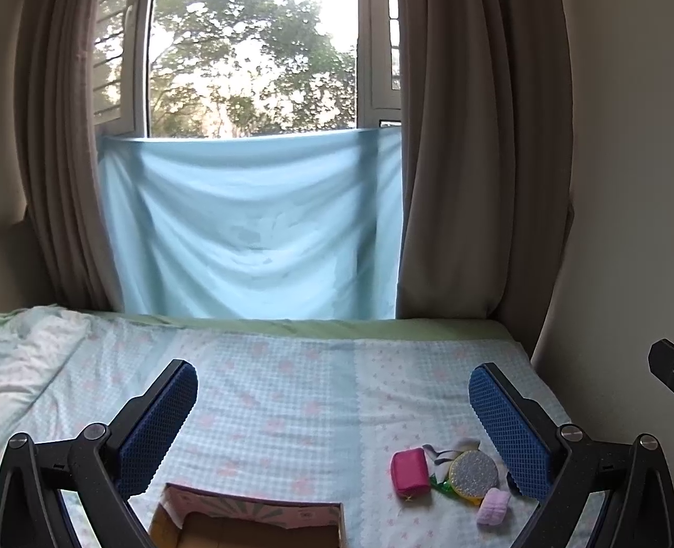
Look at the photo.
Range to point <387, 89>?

About 101.1 centimetres

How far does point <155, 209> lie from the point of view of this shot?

About 111.0 centimetres

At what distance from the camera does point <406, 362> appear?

About 87.5 centimetres

